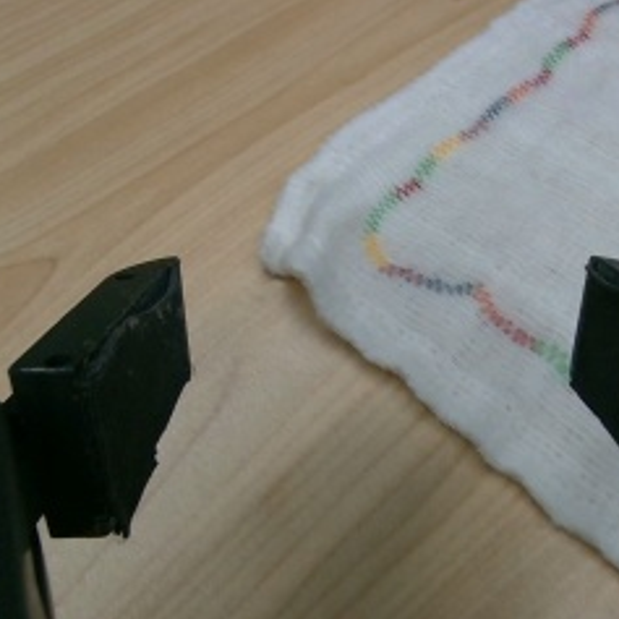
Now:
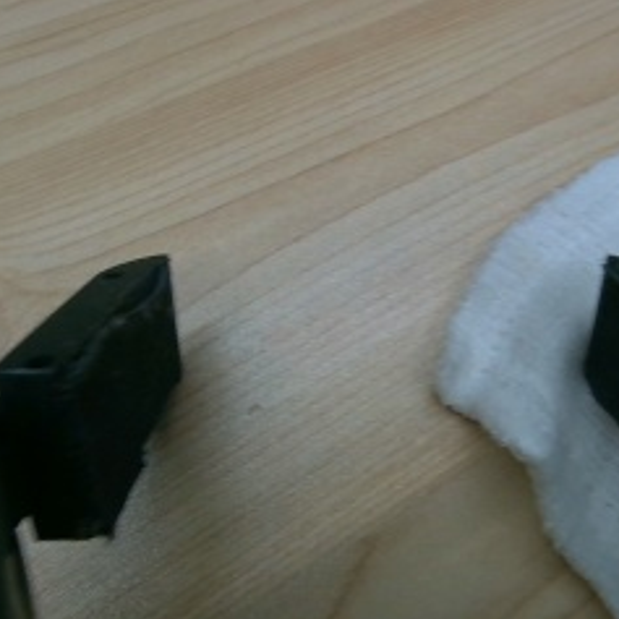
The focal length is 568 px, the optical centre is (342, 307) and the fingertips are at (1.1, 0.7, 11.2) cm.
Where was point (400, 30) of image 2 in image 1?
[222, 58]
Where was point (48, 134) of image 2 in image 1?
out of view
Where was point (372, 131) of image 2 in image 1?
[210, 126]
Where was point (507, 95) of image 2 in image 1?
[298, 86]
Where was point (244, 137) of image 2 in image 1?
[125, 146]
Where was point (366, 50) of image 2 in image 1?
[200, 76]
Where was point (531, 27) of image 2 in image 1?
[311, 39]
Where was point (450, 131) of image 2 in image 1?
[262, 116]
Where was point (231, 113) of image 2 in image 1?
[113, 133]
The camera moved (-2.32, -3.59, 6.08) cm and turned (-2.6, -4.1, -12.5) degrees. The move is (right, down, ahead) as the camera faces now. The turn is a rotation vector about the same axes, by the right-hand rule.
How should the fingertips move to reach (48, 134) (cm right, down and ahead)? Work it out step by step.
Match in image 1: out of view, so can't triangulate
Depth by eye ~ 12.3 cm
Right of the camera = (x - centre x) * depth / focal length = (48 - 342) * 12.3 / 568 = -6.4 cm
Down from the camera = (y - centre y) * depth / focal length = (134 - 307) * 12.3 / 568 = -3.7 cm
Offset = (right, down, depth) - fingertips = (-6.4, -3.7, 12.3) - (1.1, 0.7, 11.2) = (-7.5, -4.4, 1.1) cm
Is that point where the fingertips would close? no
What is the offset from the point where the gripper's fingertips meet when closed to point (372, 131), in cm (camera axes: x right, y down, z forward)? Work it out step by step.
Match in image 1: (210, 126)
Lens distortion: small
Corrected for the turn = (210, 126) rotated by (2.6, 4.1, 12.5) degrees = (295, 79)
Parallax in x = 295 - 372 = -77 px
Pixels from centre = 295 - 342 = -47 px
Depth = (focal length * move right - pixels from centre * move ahead) / parallax = (568 * (-2.32) - (-47) * 6.08) / (-77) = (-1317.76 - (-285.76)) / (-77) = -1032 / (-77) = 13.4 cm
Right of the camera = (x - centre x) * depth / focal length = (372 - 342) * 13.4 / 568 = 0.7 cm
Down from the camera = (y - centre y) * depth / focal length = (131 - 307) * 13.4 / 568 = -4.2 cm
Offset = (right, down, depth) - fingertips = (0.7, -4.2, 13.4) - (1.1, 0.7, 11.2) = (-0.4, -4.9, 2.2) cm
Is that point where the fingertips would close? no
